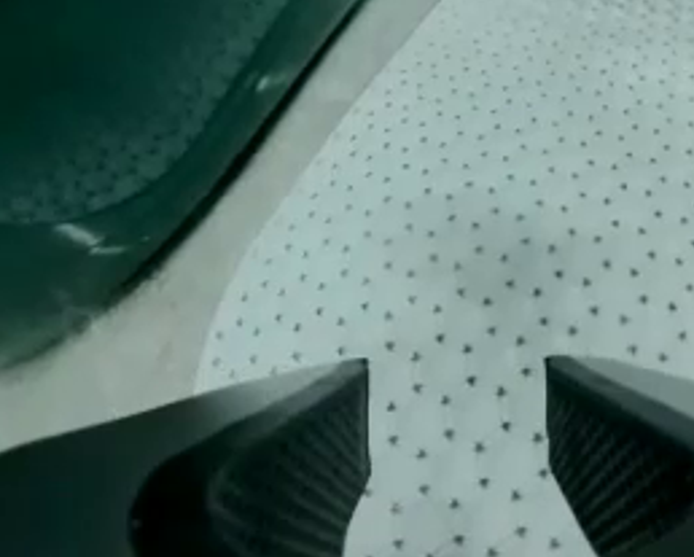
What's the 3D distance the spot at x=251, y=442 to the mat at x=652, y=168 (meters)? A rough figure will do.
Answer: 0.22
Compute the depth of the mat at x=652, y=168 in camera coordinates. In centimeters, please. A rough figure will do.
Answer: 17
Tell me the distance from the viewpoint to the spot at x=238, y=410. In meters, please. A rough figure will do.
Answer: 0.09
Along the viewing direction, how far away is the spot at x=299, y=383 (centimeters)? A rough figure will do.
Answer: 11
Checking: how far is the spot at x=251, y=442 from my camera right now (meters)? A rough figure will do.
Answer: 0.08
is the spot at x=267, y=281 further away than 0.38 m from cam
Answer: no
